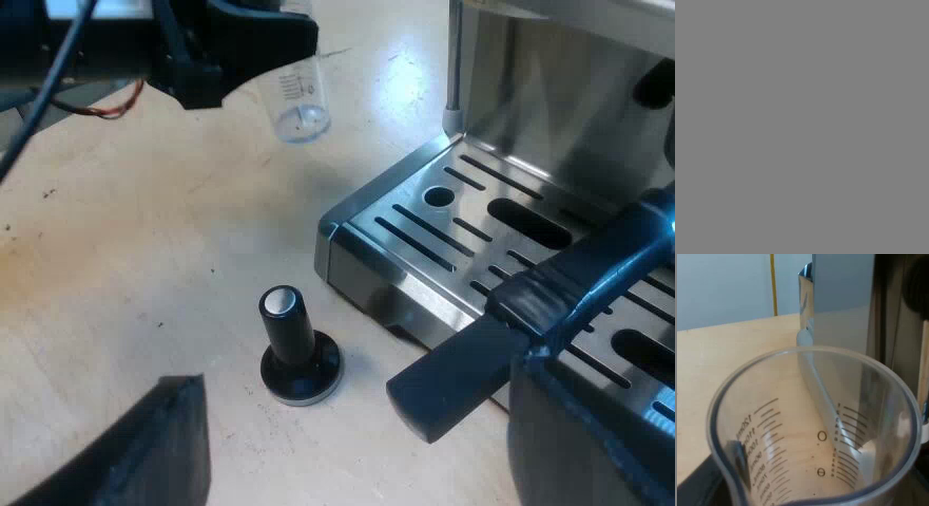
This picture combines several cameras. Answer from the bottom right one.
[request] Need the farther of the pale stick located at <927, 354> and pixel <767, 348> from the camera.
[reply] That's pixel <767, 348>.
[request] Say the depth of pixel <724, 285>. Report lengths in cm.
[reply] I'd estimate 97.2 centimetres.
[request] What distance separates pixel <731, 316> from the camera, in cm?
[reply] Approximately 103.2 centimetres.
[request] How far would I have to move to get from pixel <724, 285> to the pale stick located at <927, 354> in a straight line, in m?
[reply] 0.883 metres
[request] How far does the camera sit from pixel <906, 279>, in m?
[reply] It's roughly 0.164 metres from the lens.
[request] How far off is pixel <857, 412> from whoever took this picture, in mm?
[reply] That's 110 millimetres.
